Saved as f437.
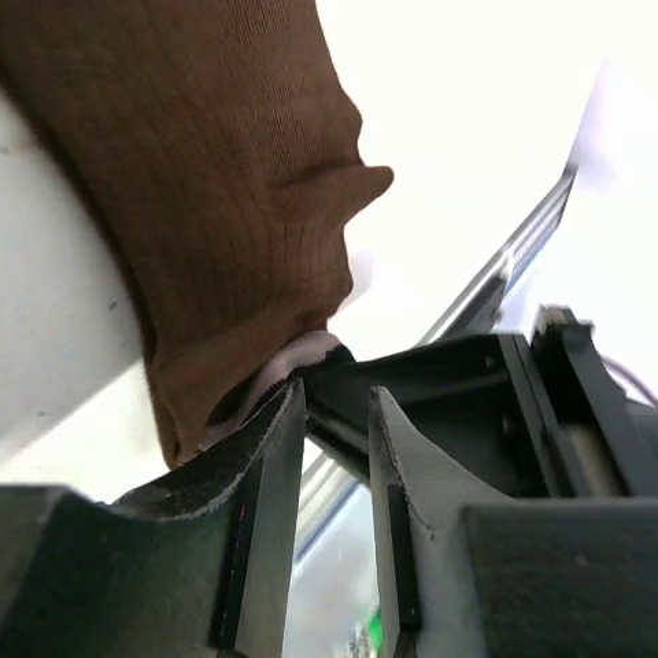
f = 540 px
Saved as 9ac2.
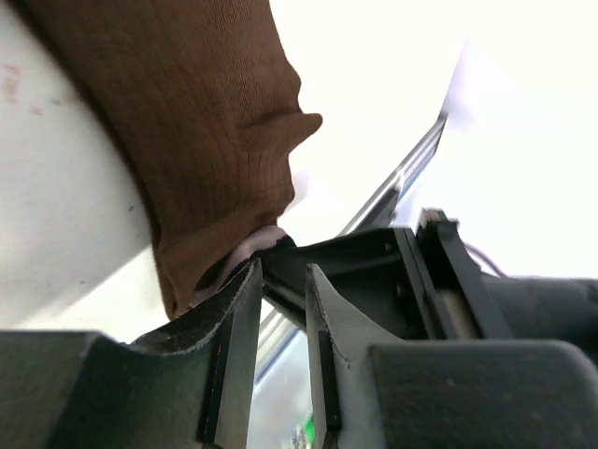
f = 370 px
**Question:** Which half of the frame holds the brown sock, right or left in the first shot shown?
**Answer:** left

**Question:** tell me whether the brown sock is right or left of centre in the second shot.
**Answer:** left

